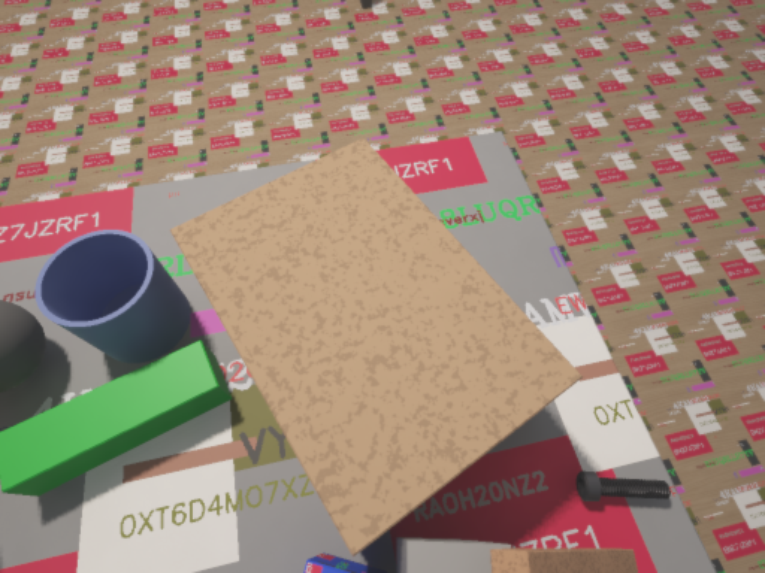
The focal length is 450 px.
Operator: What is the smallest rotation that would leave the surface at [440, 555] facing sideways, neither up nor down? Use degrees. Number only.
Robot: 90
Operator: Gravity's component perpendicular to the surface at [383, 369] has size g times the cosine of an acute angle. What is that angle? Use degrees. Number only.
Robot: 0
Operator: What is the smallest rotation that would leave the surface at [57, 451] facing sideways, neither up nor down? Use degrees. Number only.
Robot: 90
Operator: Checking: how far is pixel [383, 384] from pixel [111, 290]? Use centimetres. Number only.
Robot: 20.8
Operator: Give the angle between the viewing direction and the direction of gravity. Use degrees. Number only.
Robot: 29
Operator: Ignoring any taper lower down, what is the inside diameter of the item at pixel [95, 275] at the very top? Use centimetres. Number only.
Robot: 5.7
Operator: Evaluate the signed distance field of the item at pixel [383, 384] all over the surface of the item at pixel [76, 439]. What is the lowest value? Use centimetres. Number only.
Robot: 1.8
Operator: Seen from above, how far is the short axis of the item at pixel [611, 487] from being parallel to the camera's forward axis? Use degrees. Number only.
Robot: 2
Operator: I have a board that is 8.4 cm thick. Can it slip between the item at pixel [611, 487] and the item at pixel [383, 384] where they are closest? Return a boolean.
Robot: false
